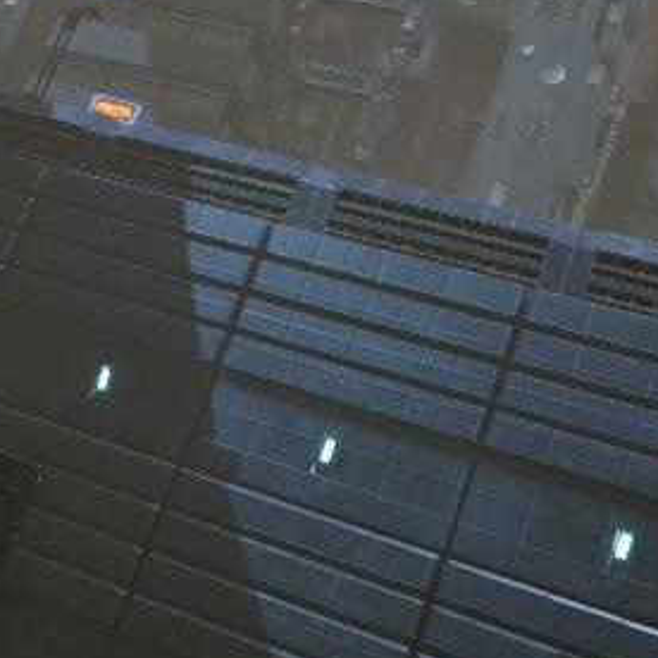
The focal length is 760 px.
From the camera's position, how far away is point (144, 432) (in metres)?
16.9

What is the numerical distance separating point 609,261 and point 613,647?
26.6 ft

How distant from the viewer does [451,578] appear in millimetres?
14542

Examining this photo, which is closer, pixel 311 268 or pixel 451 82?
pixel 311 268

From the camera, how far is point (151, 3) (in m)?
33.7

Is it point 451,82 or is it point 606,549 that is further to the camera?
point 451,82

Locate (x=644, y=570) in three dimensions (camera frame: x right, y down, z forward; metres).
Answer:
(6.10, 4.73, 14.25)

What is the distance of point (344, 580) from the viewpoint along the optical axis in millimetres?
14840

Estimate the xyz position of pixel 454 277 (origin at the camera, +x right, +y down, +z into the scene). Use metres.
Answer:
(2.70, -0.98, 16.77)

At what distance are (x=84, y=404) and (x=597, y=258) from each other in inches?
467

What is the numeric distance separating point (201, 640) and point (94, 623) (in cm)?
249

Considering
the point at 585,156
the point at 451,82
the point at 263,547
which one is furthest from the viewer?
the point at 451,82

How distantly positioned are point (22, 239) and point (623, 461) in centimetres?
1460

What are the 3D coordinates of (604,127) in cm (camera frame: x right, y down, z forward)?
(1109, -783, 3214)

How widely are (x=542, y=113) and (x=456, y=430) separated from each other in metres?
20.7

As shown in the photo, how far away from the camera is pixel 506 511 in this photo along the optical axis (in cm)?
1505

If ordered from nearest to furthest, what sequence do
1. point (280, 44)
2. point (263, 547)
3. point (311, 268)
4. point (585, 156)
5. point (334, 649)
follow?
point (334, 649), point (263, 547), point (311, 268), point (585, 156), point (280, 44)

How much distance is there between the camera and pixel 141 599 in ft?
50.4

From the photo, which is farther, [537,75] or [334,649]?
[537,75]

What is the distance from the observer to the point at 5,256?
741 inches

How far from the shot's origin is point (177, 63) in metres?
32.2

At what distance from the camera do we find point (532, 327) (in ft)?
53.2

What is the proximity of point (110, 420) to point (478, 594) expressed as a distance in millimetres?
8859
